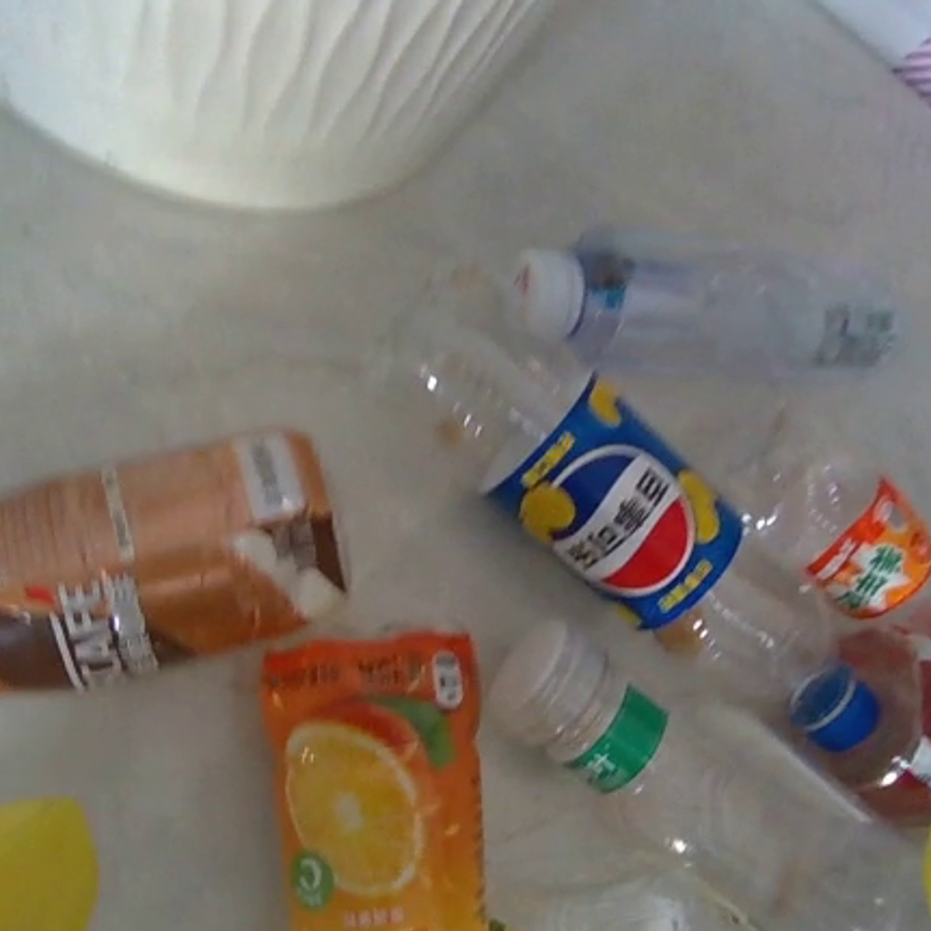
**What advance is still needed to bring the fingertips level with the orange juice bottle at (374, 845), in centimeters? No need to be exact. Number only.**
9

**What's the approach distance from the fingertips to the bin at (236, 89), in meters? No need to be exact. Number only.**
0.20

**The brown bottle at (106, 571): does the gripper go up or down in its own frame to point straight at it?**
down

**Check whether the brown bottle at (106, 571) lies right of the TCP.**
no

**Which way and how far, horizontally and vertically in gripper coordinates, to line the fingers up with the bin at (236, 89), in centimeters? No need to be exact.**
8 to the left / 8 up

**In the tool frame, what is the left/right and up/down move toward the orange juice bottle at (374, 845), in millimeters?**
34 to the left / 100 down

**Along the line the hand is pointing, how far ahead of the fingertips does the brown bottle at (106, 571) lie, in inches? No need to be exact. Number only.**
4

